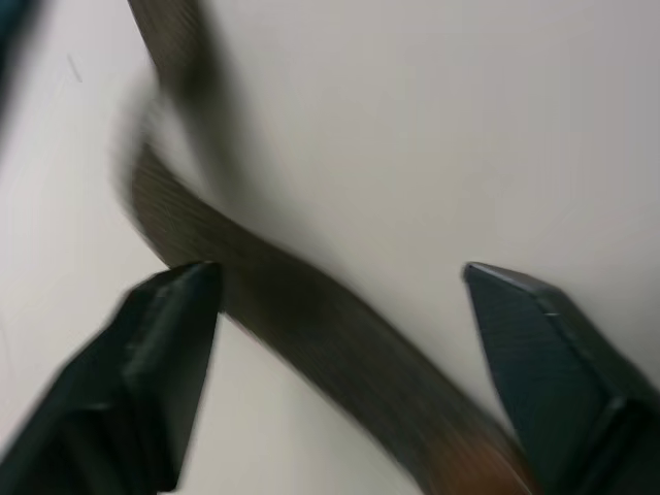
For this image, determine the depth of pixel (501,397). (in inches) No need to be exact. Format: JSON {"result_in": 3}
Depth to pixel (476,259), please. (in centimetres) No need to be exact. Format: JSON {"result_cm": 9}
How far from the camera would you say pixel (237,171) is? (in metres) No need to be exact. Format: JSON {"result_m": 0.12}
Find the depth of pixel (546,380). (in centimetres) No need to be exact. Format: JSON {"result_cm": 7}
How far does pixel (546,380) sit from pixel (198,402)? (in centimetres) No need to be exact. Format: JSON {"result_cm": 7}
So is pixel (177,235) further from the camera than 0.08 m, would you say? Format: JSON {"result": true}
